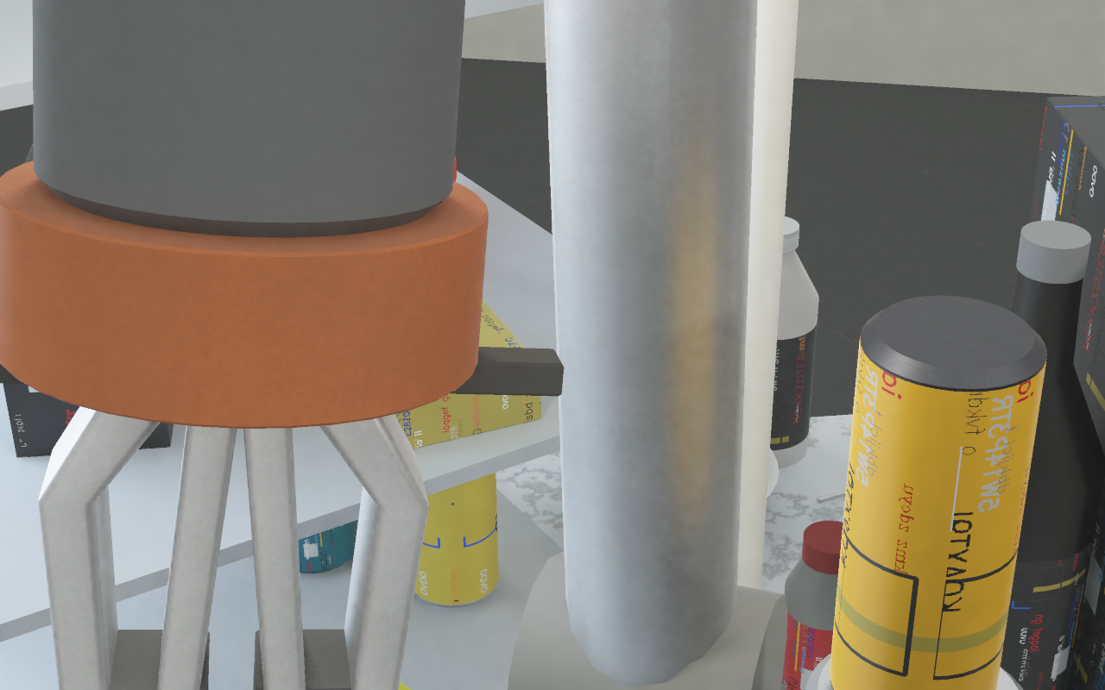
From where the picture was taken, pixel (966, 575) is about 0.504 meters away.
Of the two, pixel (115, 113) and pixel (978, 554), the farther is pixel (978, 554).
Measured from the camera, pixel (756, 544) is 0.860 meters away.
